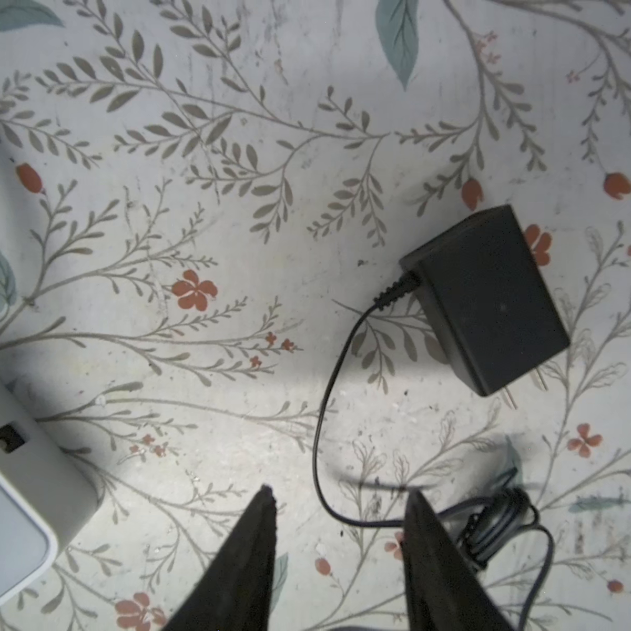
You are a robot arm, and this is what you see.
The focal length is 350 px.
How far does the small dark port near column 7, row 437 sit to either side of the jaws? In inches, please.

4.4 inches left

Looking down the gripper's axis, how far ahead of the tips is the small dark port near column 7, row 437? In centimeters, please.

2.9 centimeters

